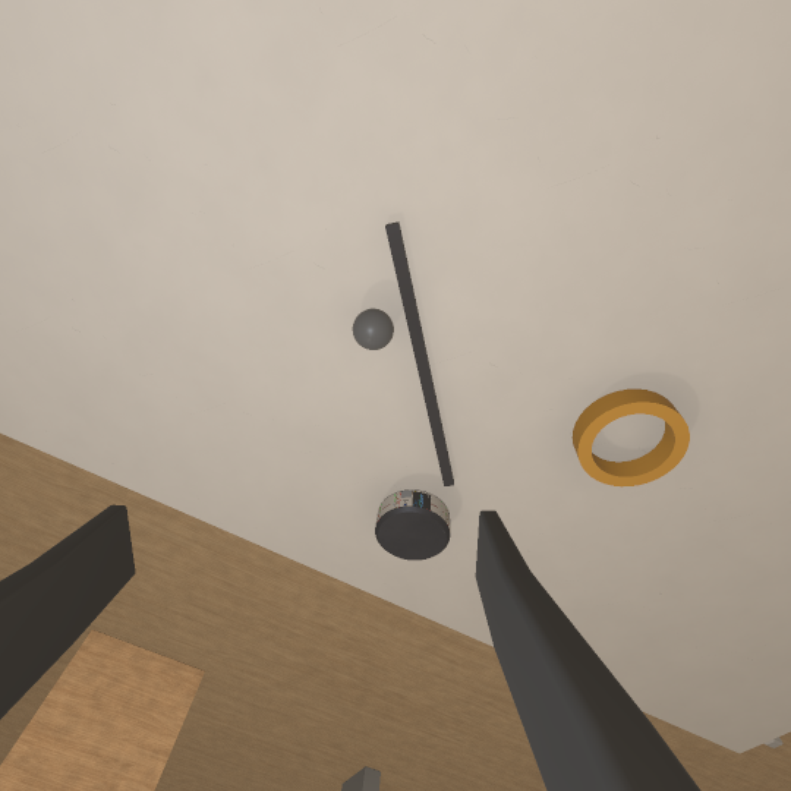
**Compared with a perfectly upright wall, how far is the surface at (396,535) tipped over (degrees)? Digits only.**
90

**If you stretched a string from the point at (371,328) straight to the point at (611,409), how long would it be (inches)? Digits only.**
9

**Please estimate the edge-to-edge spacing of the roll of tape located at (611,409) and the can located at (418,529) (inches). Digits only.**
6

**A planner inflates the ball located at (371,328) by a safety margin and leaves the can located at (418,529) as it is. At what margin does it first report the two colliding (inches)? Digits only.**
7

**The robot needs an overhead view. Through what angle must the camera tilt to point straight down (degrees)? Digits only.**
31

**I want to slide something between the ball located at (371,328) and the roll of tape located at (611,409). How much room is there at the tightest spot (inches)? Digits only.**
8

